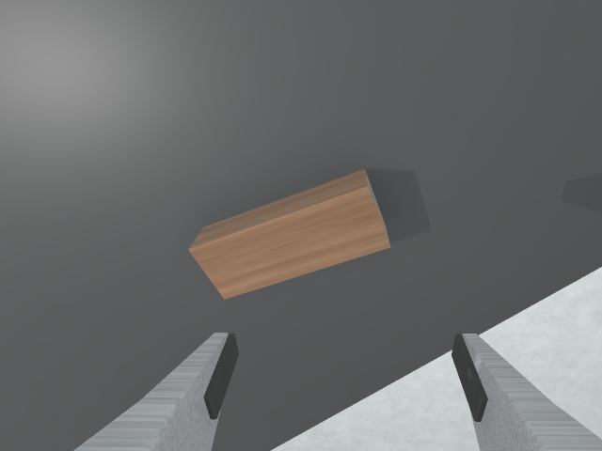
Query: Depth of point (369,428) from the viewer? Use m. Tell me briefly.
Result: Roughly 1.511 m.
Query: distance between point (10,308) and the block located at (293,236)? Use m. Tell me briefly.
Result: approx 0.259 m
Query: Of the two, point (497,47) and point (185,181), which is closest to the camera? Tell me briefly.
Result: Point (497,47), it seems.
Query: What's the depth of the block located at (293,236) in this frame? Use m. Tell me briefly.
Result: Estimated at 0.211 m.
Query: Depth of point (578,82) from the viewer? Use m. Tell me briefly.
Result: 0.175 m.
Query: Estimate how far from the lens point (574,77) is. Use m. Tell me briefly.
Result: 0.174 m, roughly.
